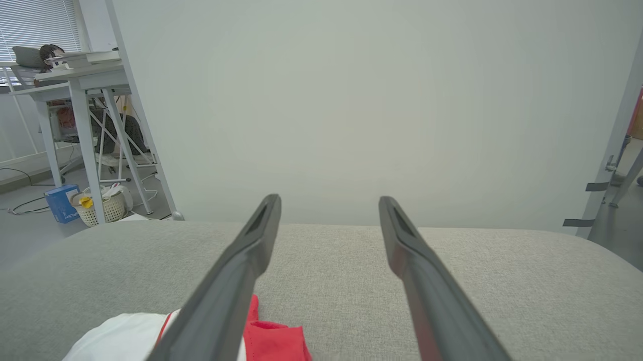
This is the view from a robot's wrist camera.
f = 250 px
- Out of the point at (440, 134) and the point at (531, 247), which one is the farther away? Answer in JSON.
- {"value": "point at (440, 134)"}
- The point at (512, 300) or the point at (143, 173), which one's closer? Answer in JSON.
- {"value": "point at (512, 300)"}
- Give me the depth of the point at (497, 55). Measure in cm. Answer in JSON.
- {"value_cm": 45.7}
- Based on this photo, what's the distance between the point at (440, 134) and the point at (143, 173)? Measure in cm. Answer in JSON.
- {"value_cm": 219.2}
